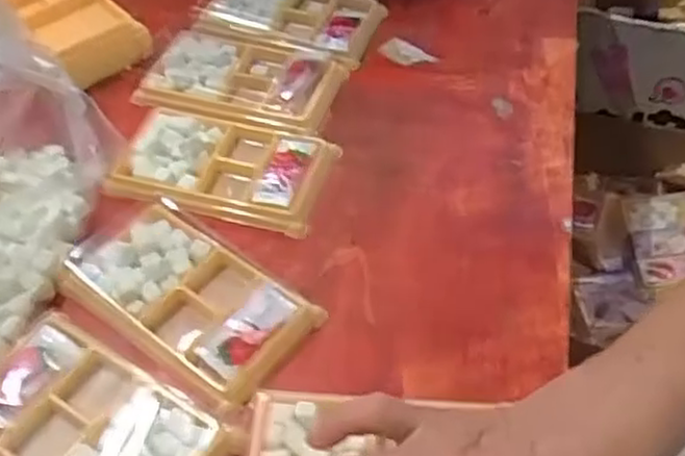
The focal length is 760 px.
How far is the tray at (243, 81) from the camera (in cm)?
54.8
